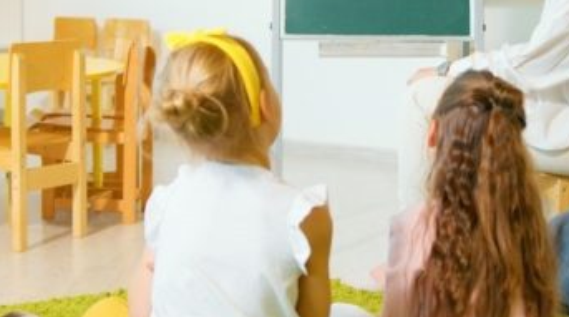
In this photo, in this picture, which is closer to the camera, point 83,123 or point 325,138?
point 83,123

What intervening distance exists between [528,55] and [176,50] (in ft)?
3.75

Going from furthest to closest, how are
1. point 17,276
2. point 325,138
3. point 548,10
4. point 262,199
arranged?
point 325,138
point 17,276
point 548,10
point 262,199

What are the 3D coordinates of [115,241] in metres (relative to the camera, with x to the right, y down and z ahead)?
(-0.56, 0.27, 4.11)

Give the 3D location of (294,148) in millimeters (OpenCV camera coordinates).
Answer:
(50, -51, 6171)

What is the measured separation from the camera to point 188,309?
2084 mm

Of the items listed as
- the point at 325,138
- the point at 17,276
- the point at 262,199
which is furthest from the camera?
the point at 325,138

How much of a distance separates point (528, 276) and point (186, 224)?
0.61 metres

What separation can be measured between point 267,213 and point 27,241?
2.21m

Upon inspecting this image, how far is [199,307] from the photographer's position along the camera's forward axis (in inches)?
81.6

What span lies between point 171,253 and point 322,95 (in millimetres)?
4016

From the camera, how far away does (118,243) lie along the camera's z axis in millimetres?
4087

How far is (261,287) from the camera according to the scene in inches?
80.5

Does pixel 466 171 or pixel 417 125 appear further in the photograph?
pixel 417 125

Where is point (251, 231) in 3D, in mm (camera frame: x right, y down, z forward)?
(-55, 120, 2041)

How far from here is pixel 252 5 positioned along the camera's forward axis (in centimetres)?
618

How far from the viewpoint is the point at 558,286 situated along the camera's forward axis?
2.27m

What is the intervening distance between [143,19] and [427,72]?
355 centimetres

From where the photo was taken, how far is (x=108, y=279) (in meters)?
3.60

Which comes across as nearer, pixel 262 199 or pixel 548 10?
pixel 262 199

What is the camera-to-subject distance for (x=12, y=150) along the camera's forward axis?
155 inches

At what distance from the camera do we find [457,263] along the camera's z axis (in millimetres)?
2155

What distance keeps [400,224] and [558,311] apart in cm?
33
